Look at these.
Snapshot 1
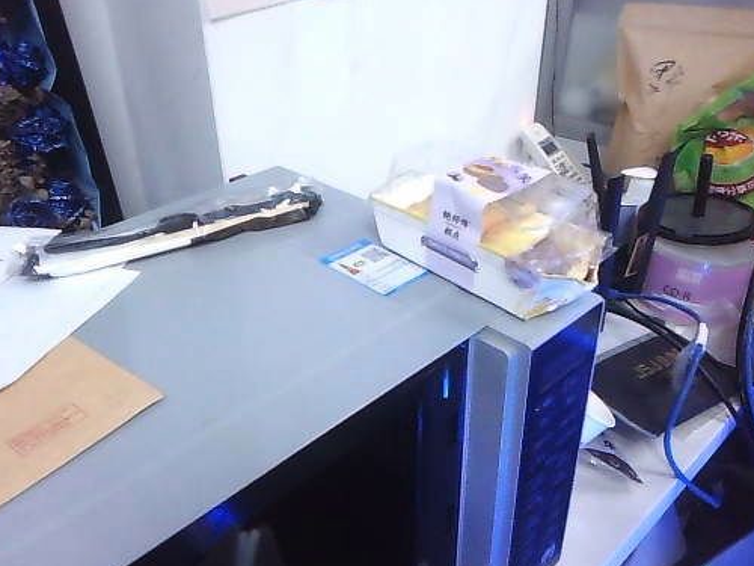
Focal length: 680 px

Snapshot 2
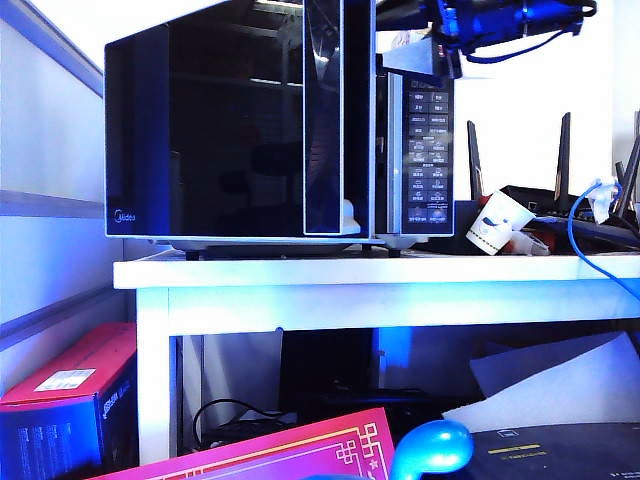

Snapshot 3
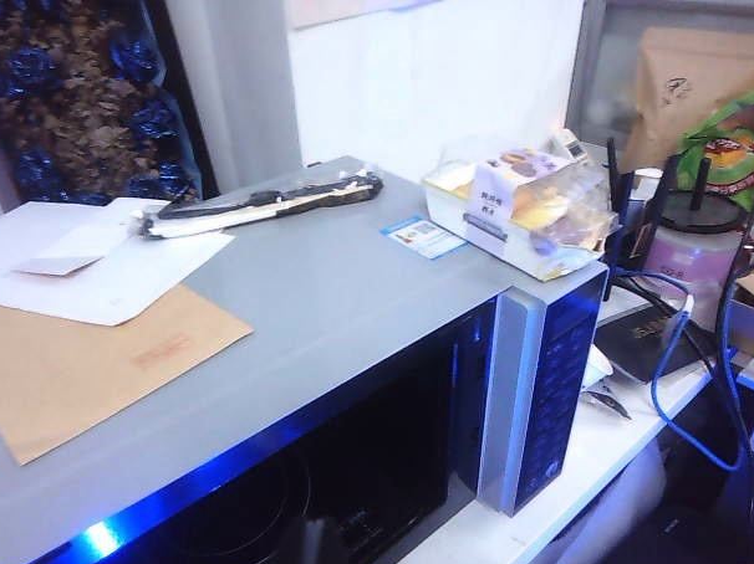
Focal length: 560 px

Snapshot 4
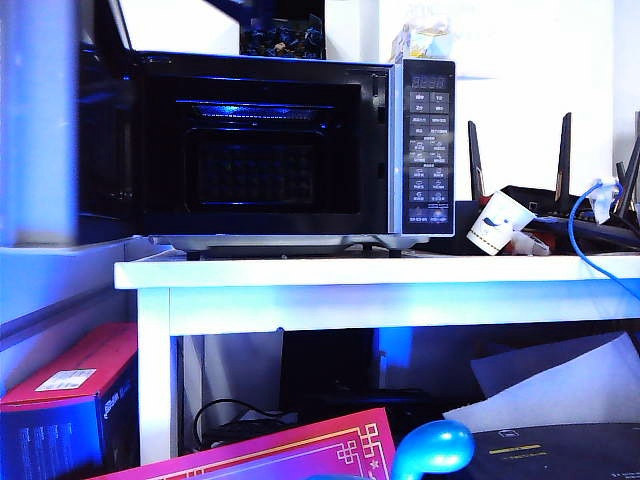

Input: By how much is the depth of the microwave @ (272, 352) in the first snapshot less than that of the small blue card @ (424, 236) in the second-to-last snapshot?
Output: 8.5 centimeters.
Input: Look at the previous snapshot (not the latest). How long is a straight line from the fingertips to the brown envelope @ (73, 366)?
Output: 29.4 centimeters.
